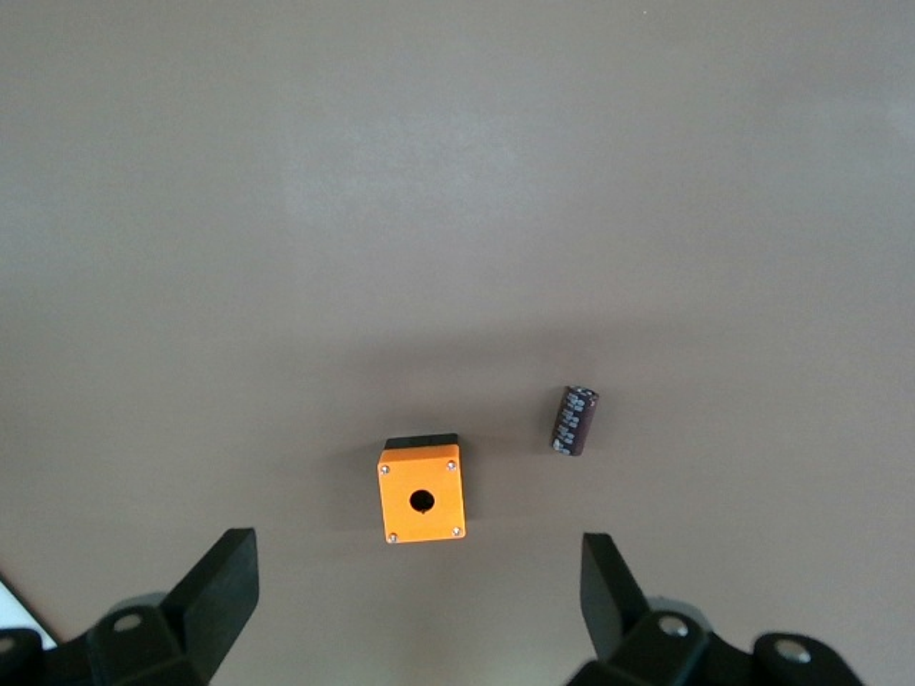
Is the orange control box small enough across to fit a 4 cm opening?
no
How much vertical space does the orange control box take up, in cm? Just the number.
6.2
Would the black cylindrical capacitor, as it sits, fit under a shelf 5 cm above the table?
yes
